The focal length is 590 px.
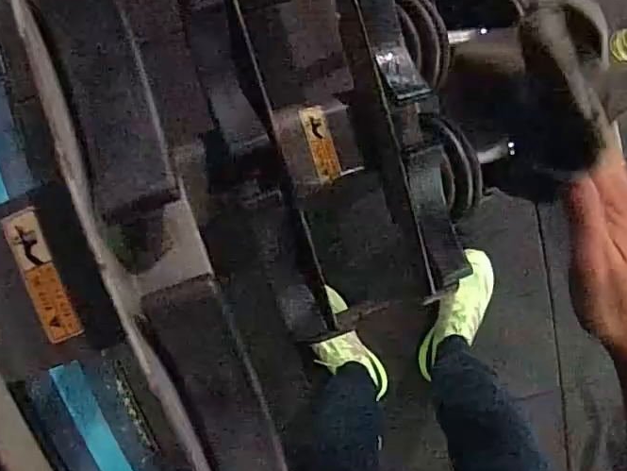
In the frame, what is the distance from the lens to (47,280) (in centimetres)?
33.0

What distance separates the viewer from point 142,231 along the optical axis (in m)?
0.321

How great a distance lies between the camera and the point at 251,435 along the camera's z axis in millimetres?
335

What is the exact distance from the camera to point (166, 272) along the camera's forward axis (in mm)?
333

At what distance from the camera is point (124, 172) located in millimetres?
288
